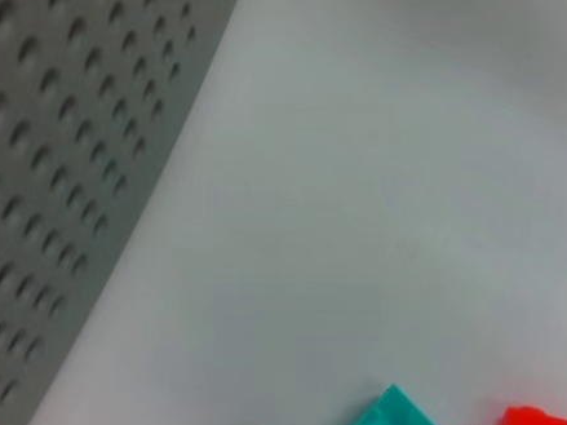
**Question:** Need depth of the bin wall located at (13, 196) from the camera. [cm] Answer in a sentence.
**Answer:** It's 13.5cm away.

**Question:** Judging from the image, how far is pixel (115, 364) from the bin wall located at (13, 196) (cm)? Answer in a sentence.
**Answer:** My estimate is 8.3cm.

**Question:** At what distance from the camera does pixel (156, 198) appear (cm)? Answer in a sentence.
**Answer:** It's about 21.8cm away.

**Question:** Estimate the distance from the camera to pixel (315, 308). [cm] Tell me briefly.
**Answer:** Roughly 21.0cm from the viewpoint.

